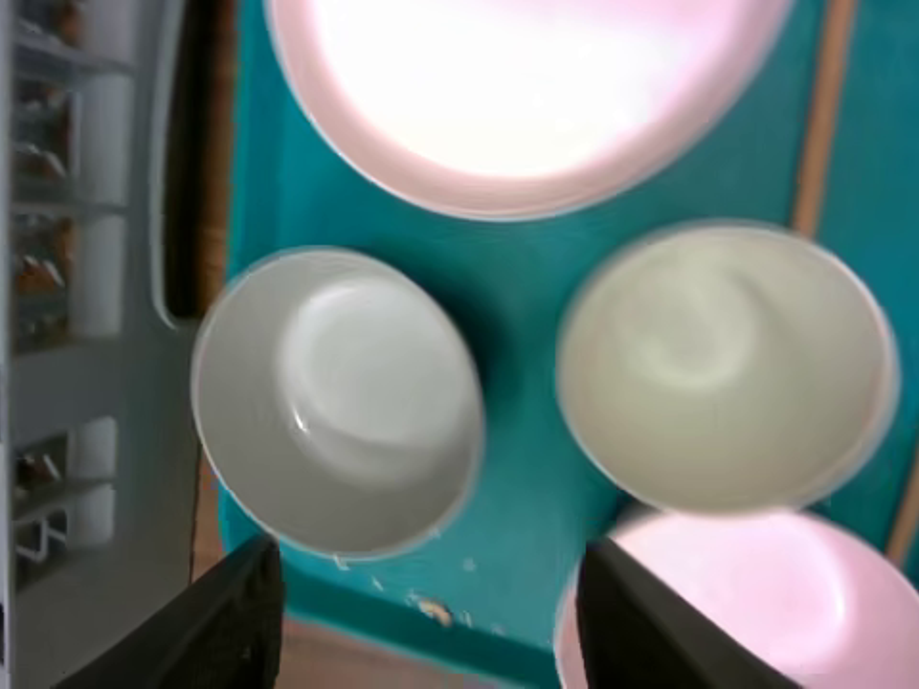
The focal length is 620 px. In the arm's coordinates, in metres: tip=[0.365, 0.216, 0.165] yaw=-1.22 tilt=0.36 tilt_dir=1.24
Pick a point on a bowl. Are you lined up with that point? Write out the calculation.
Bowl: at (339, 404)
Going straight down, the gripper lands at: (547, 349)
Gap right in the image ≈ -0.090 m
Gap up in the image ≈ -0.030 m
Image right, in the arm's axes = (cos(yaw), sin(yaw)) = (cos(-1.22), sin(-1.22)) = (0.344, -0.939)
Image up, in the arm's axes = (-sin(yaw), cos(yaw)) = (0.939, 0.344)
Move = gap right · image right + gap up · image up = -0.090 · (0.344, -0.939) + (-0.030) · (0.939, 0.344) = (-0.059, 0.074) m
Goal = tip + move = (0.365, 0.216) + (-0.059, 0.074) = (0.306, 0.290) m
Distance to move = √((-0.059)² + 0.074²) = 0.095 m
Lined up (within 0.02 m)? 0.095 ≥ 0.02, so no
